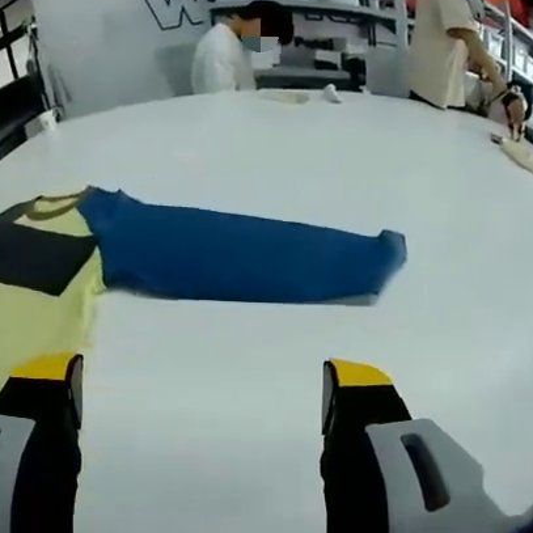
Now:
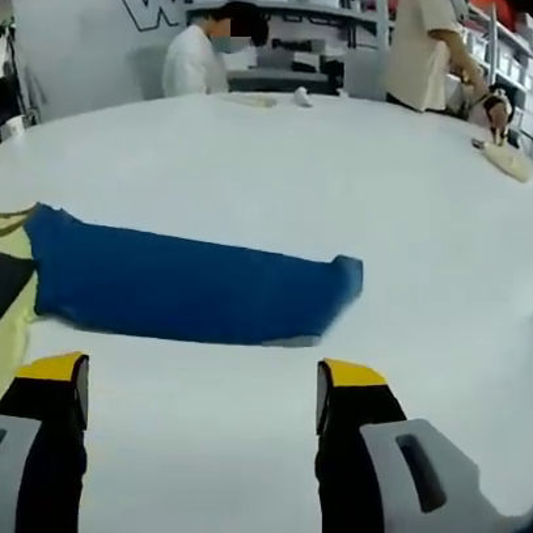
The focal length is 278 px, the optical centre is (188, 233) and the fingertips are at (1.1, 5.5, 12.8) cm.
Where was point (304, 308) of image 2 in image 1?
[356, 274]
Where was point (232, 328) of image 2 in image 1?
[295, 291]
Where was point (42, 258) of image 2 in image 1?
[102, 235]
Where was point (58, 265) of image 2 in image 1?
[120, 241]
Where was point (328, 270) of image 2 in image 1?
[375, 242]
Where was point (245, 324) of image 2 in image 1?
[306, 287]
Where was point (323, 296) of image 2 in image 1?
[372, 264]
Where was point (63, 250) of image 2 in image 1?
[124, 228]
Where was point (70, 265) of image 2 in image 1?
[132, 241]
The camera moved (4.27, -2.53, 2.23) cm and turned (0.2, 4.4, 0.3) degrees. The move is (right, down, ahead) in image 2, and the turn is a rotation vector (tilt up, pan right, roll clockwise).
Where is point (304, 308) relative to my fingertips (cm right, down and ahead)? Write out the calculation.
In image 1: (356, 274)
Lens distortion: noticeable, but triangulation still works here
With the camera's turn undone = (356, 274) rotated by (-0.2, -4.4, -0.3) degrees = (328, 272)
Disparity in y = 272 - 308 = -36 px
Pixels from centre = 272 - 233 = 39 px
Depth = (focal length · move down - pixels from centre · move ahead) / disparity = (278 · (-2.53) - 39 · 2.23) / (-36) = (-703.34 - 86.97) / (-36) = -790.31 / (-36) = 22.0 cm
Right of the camera ≈ 10.0 cm
Down from the camera ≈ 6.4 cm
Offset = (right, down, depth) - fingertips = (10.0, 6.4, 22.0) - (1.1, 5.5, 12.8) = (8.9, 0.9, 9.2) cm
Is that point where the fingertips would close? no
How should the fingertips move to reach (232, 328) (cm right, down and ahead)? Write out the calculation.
In image 1: (295, 291)
Lens distortion: too large to triangulate
Estimated depth ≈ 21.0 cm
Right of the camera ≈ 3.5 cm
Down from the camera ≈ 7.5 cm
Offset = (right, down, depth) - fingertips = (3.5, 7.5, 21.0) - (1.1, 5.5, 12.8) = (2.4, 2.0, 8.2) cm
Is that point where the fingertips would close? no
